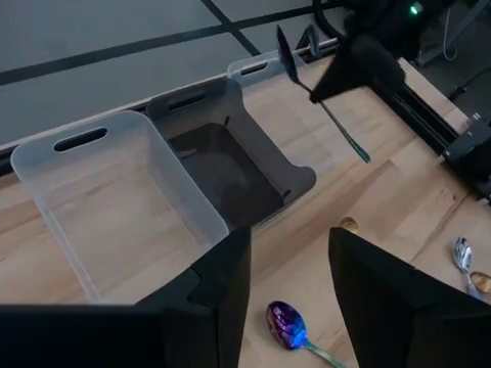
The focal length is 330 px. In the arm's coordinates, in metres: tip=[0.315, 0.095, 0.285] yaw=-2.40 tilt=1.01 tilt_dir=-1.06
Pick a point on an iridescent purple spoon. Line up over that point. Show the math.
Iridescent purple spoon: pixel (285, 322)
Spot straight below the gripper: (176, 362)
Gap right in the picture ≈ 0.109 m
Gap up in the picture ≈ 0.042 m
Picture right, in the arm's axes = (cos(yaw), sin(yaw)) = (cos(-2.40), sin(-2.40)) = (-0.737, -0.675)
Picture up, in the arm's axes = (-sin(yaw), cos(yaw)) = (0.675, -0.737)
Move = gap right * picture right + gap up * picture up = 0.109 * (-0.737, -0.675) + 0.042 * (0.675, -0.737) = (-0.052, -0.105) m
Target = tip + move = (0.315, 0.095) + (-0.052, -0.105) = (0.263, -0.010) m
Distance to move = sqrt((-0.052)^2 + (-0.105)^2) = 0.117 m
Lined up before moving (within 0.02 m)? 0.117 >= 0.02, so no
